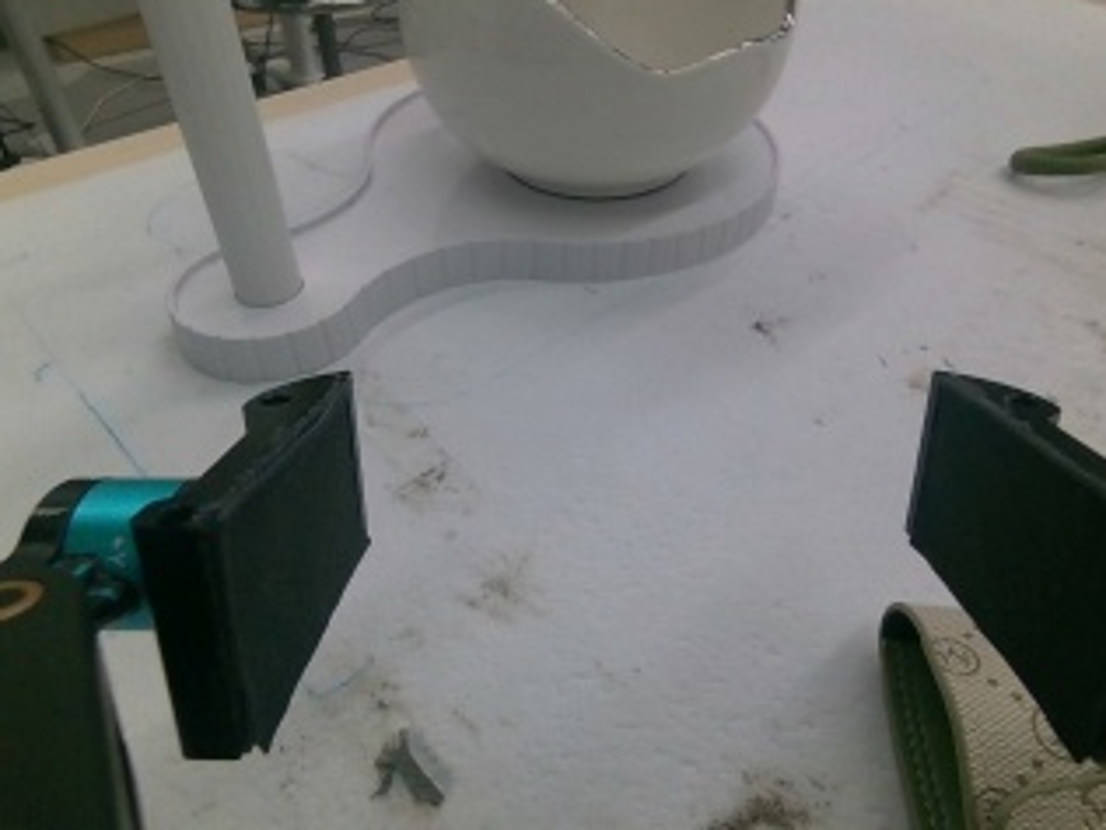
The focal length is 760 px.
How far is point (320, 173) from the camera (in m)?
0.292
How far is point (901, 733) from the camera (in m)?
0.146
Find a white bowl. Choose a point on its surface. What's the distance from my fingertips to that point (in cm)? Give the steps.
Where the fingertips would meet: pixel (639, 452), depth ≈ 11.2 cm
White bowl: pixel (593, 85), depth ≈ 22.2 cm
Ahead = object depth - fingertip depth = 22.2 - 11.2 = 11.0 cm
Right of the fingertips ≈ -0.3 cm
Down from the fingertips ≈ -10.1 cm
Distance = √(ahead² + right² + down²) = √(11.0² + (-0.3)² + (-10.1)²) = 14.9 cm
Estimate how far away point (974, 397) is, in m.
0.093
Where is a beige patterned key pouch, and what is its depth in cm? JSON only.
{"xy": [988, 775], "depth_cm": 12.0}
